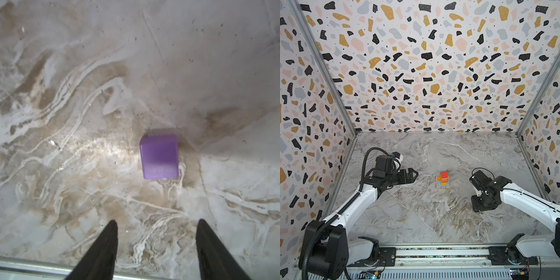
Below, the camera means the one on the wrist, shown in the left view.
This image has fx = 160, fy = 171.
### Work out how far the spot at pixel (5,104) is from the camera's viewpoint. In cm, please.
I'd estimate 14.1 cm.

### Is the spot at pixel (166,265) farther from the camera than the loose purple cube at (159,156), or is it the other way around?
The spot at pixel (166,265), by depth.

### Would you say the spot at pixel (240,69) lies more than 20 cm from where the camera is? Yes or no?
no

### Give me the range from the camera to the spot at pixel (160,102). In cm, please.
Close to 12.3 cm.

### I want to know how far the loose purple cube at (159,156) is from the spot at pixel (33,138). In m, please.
Approximately 0.110 m.

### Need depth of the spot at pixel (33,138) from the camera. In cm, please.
The depth is 14.8 cm.

